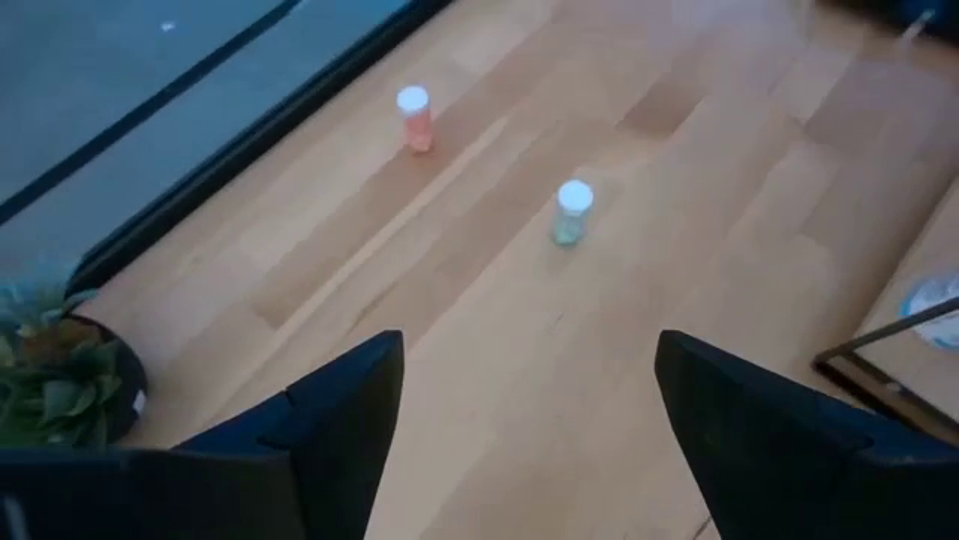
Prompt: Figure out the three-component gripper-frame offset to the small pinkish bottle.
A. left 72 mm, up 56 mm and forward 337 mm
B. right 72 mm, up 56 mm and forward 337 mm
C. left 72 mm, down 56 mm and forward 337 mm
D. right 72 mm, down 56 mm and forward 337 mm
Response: A. left 72 mm, up 56 mm and forward 337 mm

